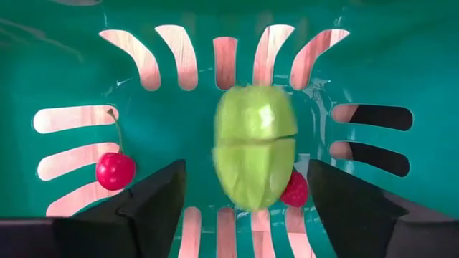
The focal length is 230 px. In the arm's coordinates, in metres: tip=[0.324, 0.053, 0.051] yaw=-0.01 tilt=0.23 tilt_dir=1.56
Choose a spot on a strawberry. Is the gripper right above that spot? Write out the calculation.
Strawberry: at (294, 197)
Where the gripper would land: (251, 169)
Offset right in the image ≈ 0.033 m
Offset up in the image ≈ -0.034 m
Image right, in the arm's axes = (cos(yaw), sin(yaw)) = (cos(-0.01), sin(-0.01)) = (1.000, -0.010)
Image up, in the arm's axes = (-sin(yaw), cos(yaw)) = (0.010, 1.000)
Move = offset right * image right + offset up * image up = 0.033 * (1.000, -0.010) + (-0.034) * (0.010, 1.000) = (0.033, -0.034) m
New position = tip + move = (0.324, 0.053) + (0.033, -0.034) = (0.357, 0.019) m
Length of the move = sqrt(0.033^2 + (-0.034)^2) = 0.047 m
Lined up (within 0.02 m)? 0.047 >= 0.02, so no
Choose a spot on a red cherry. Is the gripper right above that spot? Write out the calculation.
Red cherry: at (115, 165)
Where the gripper would land: (251, 169)
Offset right in the image ≈ -0.088 m
Offset up in the image ≈ -0.009 m
Image right, in the arm's axes = (cos(yaw), sin(yaw)) = (cos(-0.01), sin(-0.01)) = (1.000, -0.010)
Image up, in the arm's axes = (-sin(yaw), cos(yaw)) = (0.010, 1.000)
Move = offset right * image right + offset up * image up = -0.088 * (1.000, -0.010) + (-0.009) * (0.010, 1.000) = (-0.088, -0.008) m
New position = tip + move = (0.324, 0.053) + (-0.088, -0.008) = (0.236, 0.045) m
Length of the move = sqrt((-0.088)^2 + (-0.008)^2) = 0.088 m
Lined up (within 0.02 m)? 0.088 >= 0.02, so no
